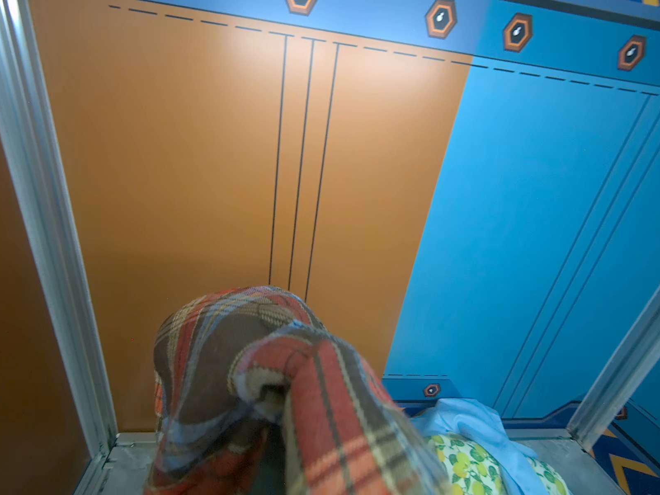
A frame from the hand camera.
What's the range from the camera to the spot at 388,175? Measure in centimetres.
It's about 48.4 centimetres away.
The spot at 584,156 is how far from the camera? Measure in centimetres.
Roughly 53.2 centimetres from the viewpoint.
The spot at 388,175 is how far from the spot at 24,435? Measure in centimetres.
Looks like 69.0 centimetres.
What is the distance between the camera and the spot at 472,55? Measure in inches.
Maybe 17.0 inches.
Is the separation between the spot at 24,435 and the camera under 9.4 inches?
No
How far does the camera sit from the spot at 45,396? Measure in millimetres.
About 421 millimetres.
